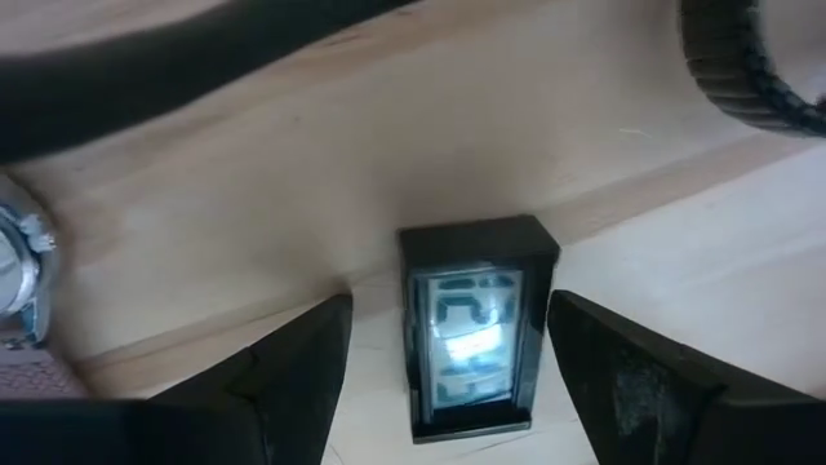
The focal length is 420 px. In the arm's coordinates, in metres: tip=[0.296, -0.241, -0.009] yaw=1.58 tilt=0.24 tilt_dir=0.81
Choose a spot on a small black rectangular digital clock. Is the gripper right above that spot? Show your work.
Small black rectangular digital clock: pixel (471, 327)
Going straight down, the gripper lands at: (454, 309)
Error right in the image ≈ 0.002 m
Error up in the image ≈ 0.001 m
Image right, in the arm's axes = (cos(yaw), sin(yaw)) = (cos(1.58), sin(1.58)) = (-0.009, 1.000)
Image up, in the arm's axes = (-sin(yaw), cos(yaw)) = (-1.000, -0.009)
Move = error right * image right + error up * image up = 0.002 * (-0.009, 1.000) + 0.001 * (-1.000, -0.009) = (-0.001, 0.002) m
Goal = tip + move = (0.296, -0.241) + (-0.001, 0.002) = (0.295, -0.239) m
Distance to move = sqrt((-0.001)^2 + 0.002^2) = 0.002 m
Lined up (within 0.02 m)? 0.002 < 0.02, so yes
